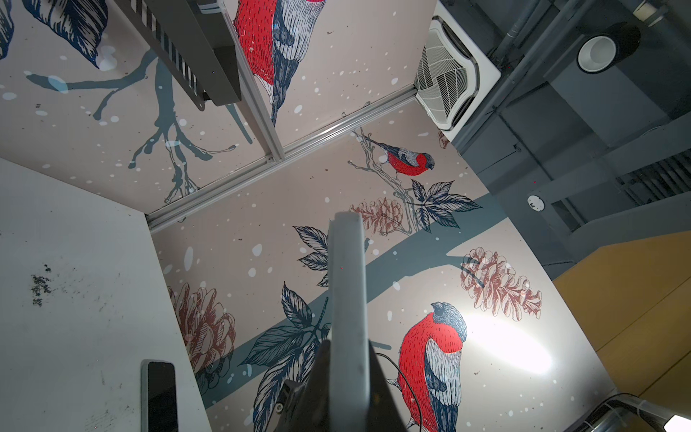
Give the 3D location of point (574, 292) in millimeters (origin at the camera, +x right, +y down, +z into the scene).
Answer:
(1201, 399, 1263)

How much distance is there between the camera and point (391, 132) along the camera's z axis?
0.835m

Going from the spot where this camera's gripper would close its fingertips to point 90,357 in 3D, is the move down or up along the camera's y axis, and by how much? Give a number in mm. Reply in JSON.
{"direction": "down", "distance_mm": 167}

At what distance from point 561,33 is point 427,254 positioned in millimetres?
1762

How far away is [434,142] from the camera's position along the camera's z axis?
81.4cm

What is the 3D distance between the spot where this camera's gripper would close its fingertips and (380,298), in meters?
0.618

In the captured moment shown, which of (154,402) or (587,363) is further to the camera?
(587,363)

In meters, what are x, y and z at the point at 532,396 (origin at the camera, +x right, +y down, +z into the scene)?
(0.488, 0.452, 0.630)

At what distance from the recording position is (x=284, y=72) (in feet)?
1.879

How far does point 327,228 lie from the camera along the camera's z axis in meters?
0.736

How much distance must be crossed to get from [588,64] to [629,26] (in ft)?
0.587

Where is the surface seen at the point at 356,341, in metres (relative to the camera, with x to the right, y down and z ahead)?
(0.003, 0.034, 0.069)

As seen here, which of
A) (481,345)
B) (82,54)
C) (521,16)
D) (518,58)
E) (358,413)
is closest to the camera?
(358,413)

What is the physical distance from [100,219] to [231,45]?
18.06 inches

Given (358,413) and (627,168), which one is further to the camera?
(627,168)

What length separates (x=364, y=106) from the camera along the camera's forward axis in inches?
32.89

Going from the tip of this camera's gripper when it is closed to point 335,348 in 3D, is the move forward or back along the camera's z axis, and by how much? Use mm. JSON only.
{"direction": "back", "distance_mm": 26}

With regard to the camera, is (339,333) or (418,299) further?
(418,299)

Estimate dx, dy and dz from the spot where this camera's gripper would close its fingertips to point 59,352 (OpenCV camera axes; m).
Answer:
(-0.410, 0.141, 0.256)

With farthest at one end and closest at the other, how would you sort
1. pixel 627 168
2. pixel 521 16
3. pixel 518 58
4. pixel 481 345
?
1. pixel 518 58
2. pixel 521 16
3. pixel 627 168
4. pixel 481 345

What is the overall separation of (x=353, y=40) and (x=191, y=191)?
0.607m

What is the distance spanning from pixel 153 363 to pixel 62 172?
40.3cm

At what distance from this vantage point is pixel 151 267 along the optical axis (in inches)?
24.08

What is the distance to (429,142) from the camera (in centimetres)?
81.5

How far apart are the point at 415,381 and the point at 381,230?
37.8 cm

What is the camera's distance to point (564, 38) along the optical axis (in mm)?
1557

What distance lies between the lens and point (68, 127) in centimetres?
43.4
